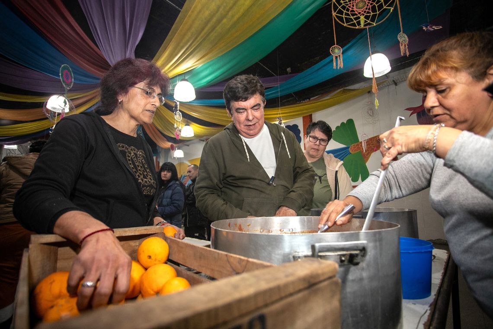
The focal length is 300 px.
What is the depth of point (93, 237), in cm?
83.0
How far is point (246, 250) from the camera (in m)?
0.84
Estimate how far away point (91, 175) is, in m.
1.24
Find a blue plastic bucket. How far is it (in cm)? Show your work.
Position in the image: (415, 268)
Opposite edges: (414, 239), (416, 299)
Size in pixels = sqrt((416 - 414)^2 + (299 - 239)^2) = 60 px
Physical size ≈ 21.8 cm
Depth = focal length * physical size / size in pixels = 300 * 21.8 / 60 = 109.0 cm
